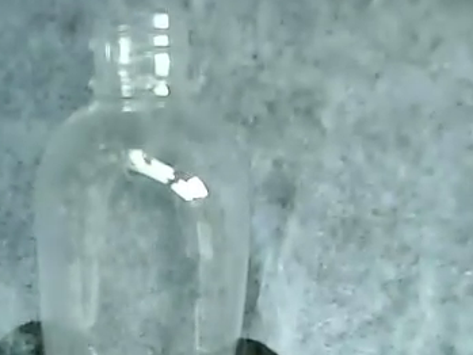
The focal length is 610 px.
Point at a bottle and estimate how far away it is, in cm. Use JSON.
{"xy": [141, 187], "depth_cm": 12.3}
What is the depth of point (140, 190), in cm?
12.3
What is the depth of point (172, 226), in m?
0.124
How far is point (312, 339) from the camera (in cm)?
14.0
